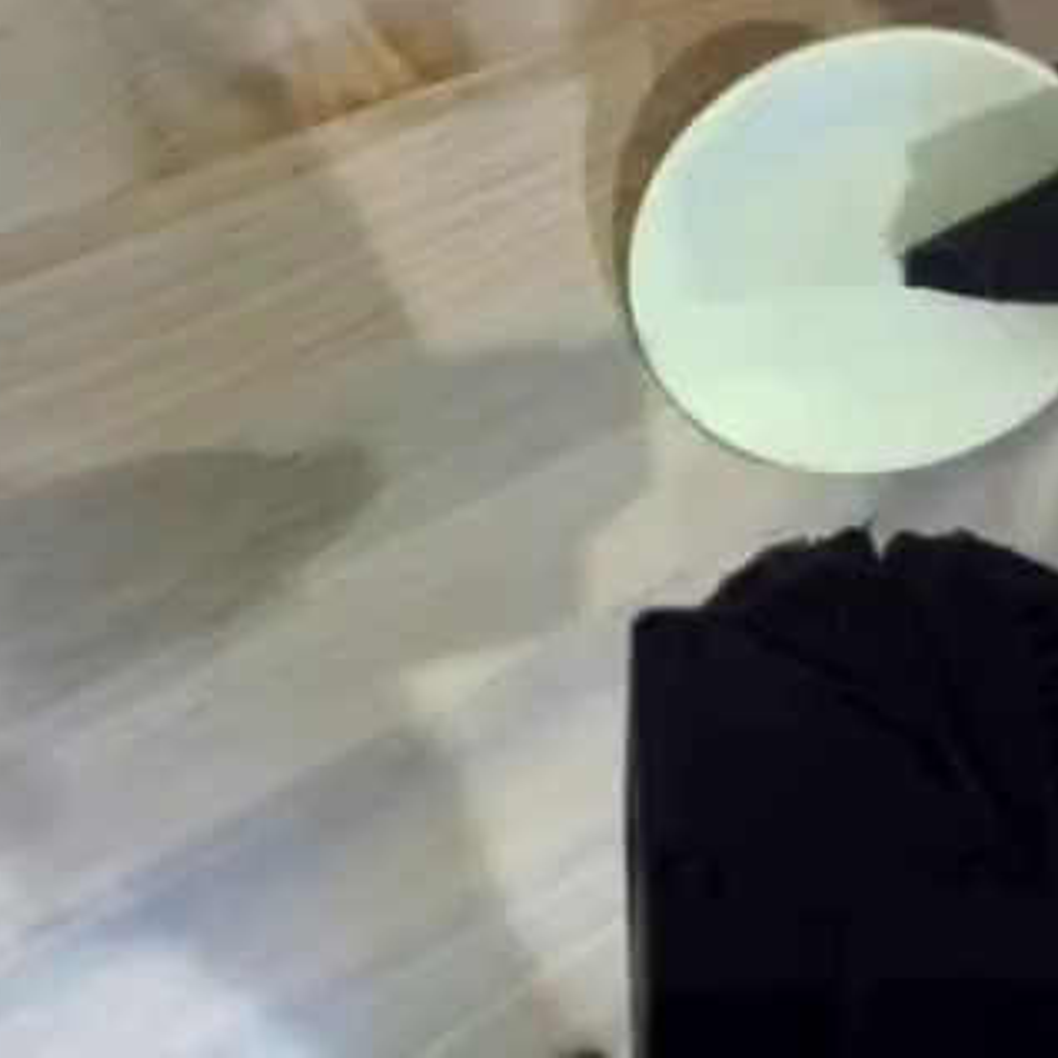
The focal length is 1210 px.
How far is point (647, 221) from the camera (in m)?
0.284
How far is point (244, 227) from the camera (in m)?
0.245
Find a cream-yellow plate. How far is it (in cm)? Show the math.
Pixel: (853, 374)
Edge pixels: (858, 35), (882, 471)
Size in the image = √((882 − 858)² + (471 − 35)²) = 437 px
True size ≈ 11.1 cm
Distance from the camera = focal length × true size ÷ size in the image = 1210 × 11.1 ÷ 437 = 30.7 cm
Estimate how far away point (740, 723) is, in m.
0.143
